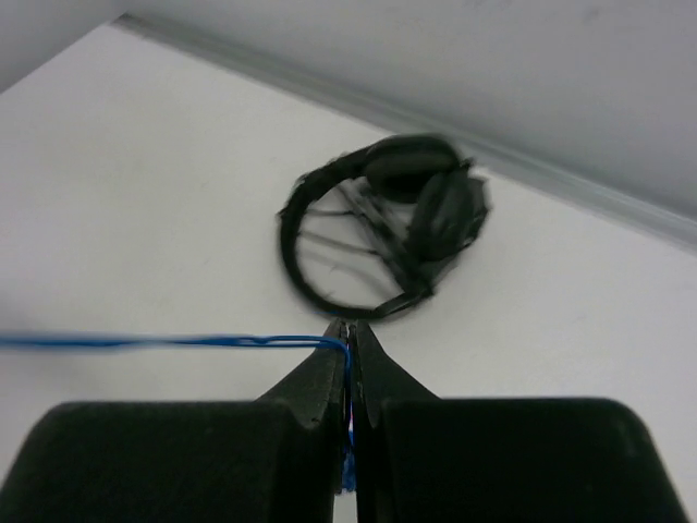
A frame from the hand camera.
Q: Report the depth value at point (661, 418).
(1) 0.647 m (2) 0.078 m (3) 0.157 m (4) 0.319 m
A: 4
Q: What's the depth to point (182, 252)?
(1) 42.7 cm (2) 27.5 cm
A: 1
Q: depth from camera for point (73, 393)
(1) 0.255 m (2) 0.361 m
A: 2
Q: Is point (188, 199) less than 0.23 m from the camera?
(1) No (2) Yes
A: 1
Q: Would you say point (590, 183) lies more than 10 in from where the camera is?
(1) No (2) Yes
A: 2
